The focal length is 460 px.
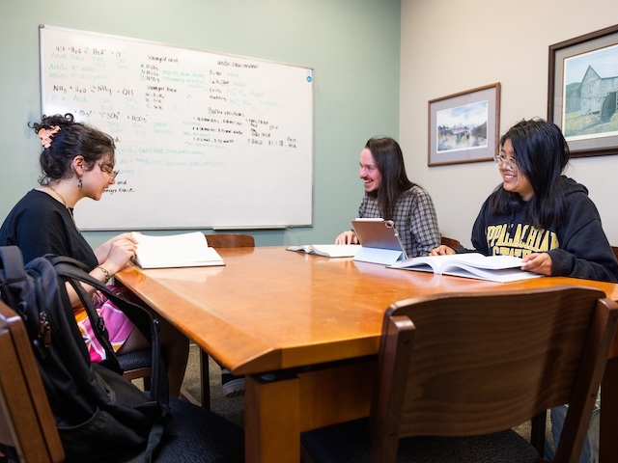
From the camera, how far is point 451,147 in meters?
3.18

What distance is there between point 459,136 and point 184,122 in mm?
1791

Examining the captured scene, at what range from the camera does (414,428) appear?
615 millimetres

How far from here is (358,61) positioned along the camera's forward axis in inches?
136

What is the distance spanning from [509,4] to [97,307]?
277cm

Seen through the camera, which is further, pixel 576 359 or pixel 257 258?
pixel 257 258

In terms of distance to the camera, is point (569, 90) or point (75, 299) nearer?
point (75, 299)

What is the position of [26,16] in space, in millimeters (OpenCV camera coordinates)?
(-1465, -1115, 2422)

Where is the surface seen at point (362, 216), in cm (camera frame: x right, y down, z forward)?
(30, -8, 259)

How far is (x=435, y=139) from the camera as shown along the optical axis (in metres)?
3.30

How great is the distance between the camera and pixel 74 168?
1526 mm

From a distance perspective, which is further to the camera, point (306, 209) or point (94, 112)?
point (306, 209)

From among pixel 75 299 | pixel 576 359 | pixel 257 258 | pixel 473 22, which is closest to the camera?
pixel 576 359

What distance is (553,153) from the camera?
1598mm

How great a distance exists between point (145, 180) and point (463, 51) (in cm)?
220

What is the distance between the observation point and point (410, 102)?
3.53m

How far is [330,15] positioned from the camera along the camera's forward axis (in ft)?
10.9

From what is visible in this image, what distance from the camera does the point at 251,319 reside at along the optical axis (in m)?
0.73

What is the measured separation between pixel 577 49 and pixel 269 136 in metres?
1.83

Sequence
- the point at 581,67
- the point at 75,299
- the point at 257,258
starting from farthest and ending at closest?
the point at 581,67 > the point at 257,258 > the point at 75,299

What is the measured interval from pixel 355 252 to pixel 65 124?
1128mm

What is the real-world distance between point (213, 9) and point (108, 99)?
0.89 meters

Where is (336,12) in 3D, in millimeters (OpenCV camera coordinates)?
(199, -1586, 3337)
